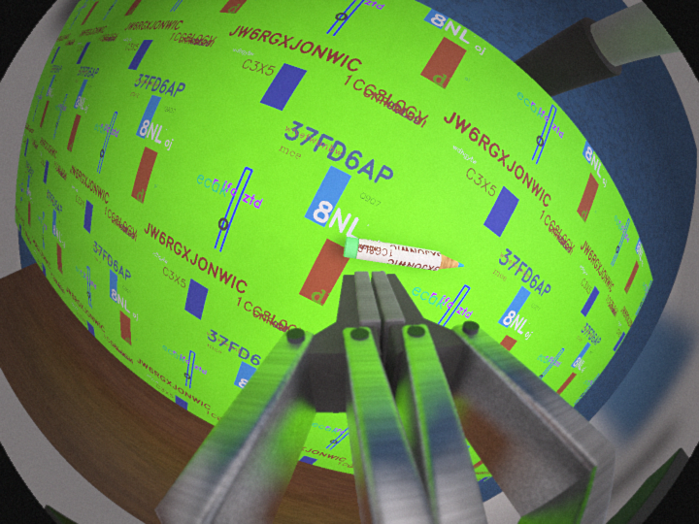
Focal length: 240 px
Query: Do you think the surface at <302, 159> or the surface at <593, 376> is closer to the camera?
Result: surface at <302, 159>
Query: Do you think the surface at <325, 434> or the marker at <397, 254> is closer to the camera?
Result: marker at <397, 254>
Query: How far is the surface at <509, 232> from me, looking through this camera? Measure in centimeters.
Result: 18.7
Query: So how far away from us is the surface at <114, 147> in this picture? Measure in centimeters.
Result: 16.1
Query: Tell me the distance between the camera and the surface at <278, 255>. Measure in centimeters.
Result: 19.5
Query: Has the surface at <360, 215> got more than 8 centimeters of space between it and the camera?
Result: Yep
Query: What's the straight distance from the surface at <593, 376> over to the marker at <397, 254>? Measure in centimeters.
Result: 48.0
